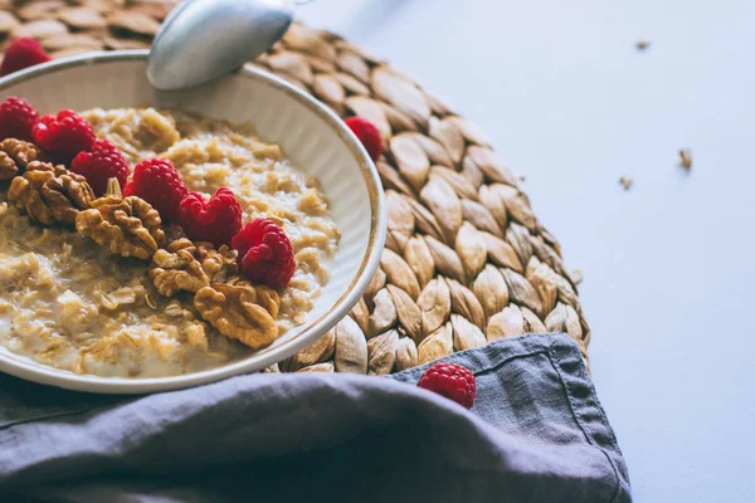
In reality, the raspberry at pixel x=264, y=253 is 0.7 inches wide.
The physical width of the cracked walnut piece at pixel x=122, y=225 comes out to 0.7 inches.
The camera sees the cracked walnut piece at pixel x=122, y=225 at a depth of 16.9 inches.
The depth at the raspberry at pixel x=264, y=253 is 16.7 inches.
